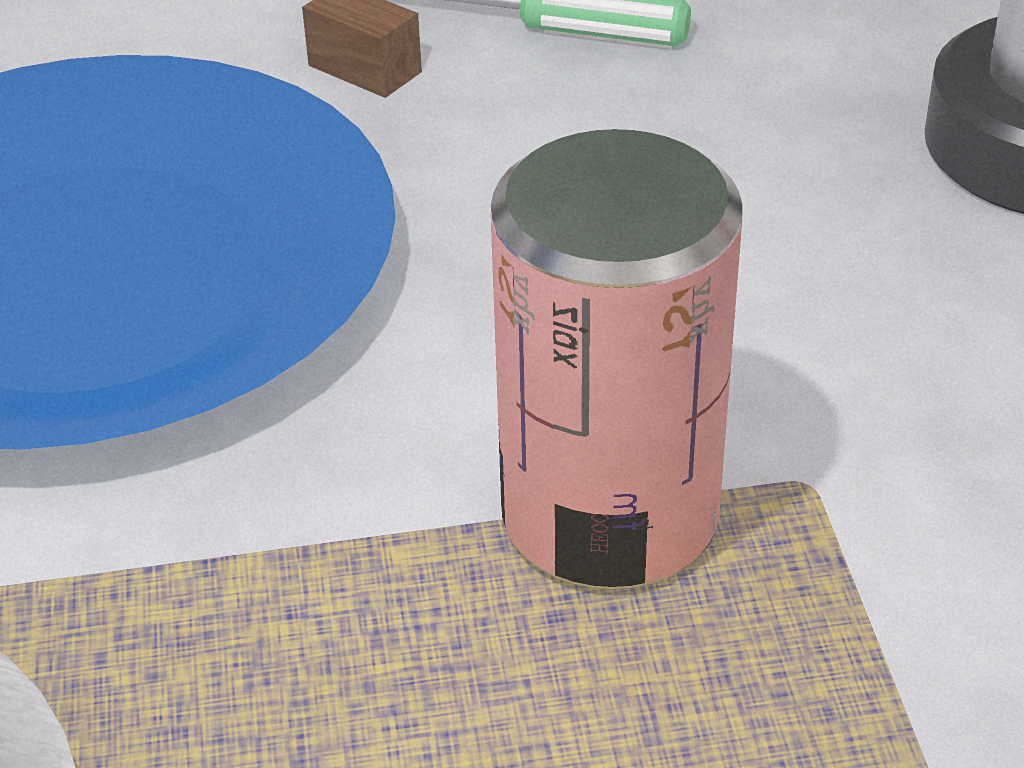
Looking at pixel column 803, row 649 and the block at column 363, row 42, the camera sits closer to pixel column 803, row 649.
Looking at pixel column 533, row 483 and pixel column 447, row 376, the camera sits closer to pixel column 533, row 483.
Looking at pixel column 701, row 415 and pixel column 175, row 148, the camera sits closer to pixel column 701, row 415.
